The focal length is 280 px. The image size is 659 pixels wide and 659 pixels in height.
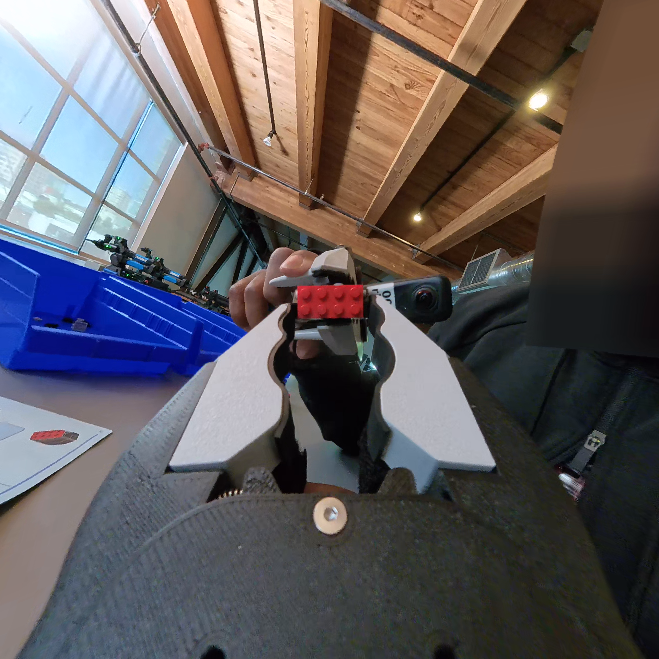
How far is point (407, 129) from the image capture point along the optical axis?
3.005 m

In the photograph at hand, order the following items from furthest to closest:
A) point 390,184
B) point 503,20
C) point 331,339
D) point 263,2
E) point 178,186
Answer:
point 178,186, point 390,184, point 263,2, point 503,20, point 331,339

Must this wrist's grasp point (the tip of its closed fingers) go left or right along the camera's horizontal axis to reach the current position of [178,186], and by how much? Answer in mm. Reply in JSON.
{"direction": "left", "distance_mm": 2307}

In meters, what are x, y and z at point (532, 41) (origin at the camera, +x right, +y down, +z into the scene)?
(1.409, -1.997, 1.919)

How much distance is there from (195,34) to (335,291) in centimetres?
394.5

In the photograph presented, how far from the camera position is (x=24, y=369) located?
0.971 ft

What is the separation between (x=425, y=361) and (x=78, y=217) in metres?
4.309

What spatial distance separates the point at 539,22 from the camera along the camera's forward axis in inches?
71.61

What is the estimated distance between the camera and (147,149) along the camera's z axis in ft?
11.566

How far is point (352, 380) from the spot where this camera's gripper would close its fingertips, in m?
0.236

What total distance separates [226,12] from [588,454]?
4104mm

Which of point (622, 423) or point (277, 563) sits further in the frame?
point (622, 423)

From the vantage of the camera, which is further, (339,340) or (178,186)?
(178,186)

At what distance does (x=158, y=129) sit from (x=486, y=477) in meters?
4.900

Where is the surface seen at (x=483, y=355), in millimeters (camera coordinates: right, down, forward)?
(180, 31, 324)

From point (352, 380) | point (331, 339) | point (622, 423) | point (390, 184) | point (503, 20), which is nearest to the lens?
point (331, 339)

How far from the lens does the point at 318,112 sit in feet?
10.010

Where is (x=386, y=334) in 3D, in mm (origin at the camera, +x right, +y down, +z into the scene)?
(21, 2, 104)

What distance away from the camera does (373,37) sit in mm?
2291

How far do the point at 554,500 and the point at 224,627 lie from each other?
0.206 ft

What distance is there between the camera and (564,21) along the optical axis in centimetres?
176.8

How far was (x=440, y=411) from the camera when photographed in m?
0.074

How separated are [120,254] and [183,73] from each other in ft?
8.702

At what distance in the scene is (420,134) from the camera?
2655 millimetres

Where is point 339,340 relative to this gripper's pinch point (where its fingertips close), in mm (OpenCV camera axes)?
(5, 22, 6)

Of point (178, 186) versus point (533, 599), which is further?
point (178, 186)

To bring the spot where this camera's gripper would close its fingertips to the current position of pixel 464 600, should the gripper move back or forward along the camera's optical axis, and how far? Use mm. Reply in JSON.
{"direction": "back", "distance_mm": 111}
